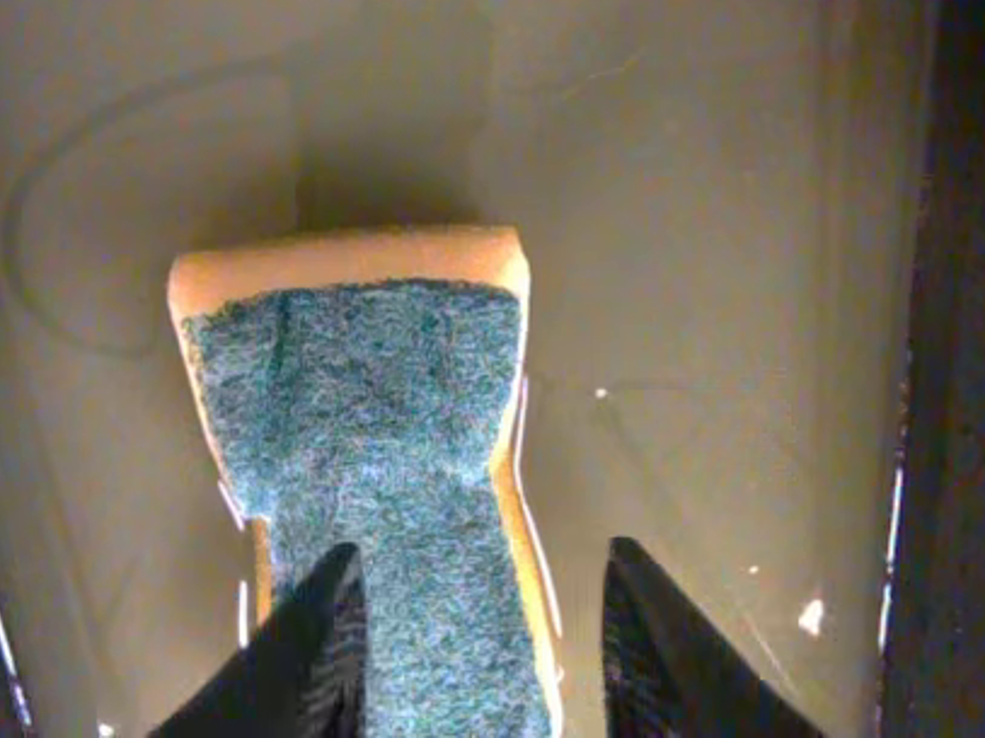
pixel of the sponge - (x=371, y=400)
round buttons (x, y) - Round buttons not found.
